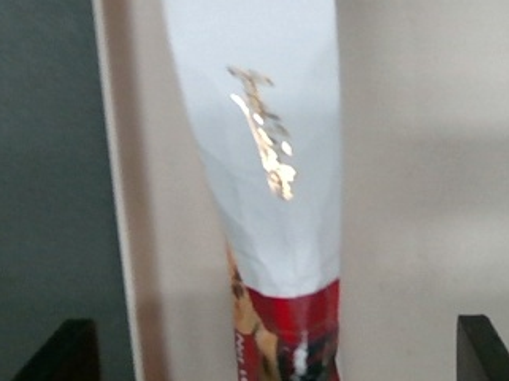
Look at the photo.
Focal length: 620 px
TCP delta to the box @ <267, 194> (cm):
left 0.0, up 3.8, back 1.1
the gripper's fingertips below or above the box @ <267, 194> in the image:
below
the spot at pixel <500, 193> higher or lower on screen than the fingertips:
higher
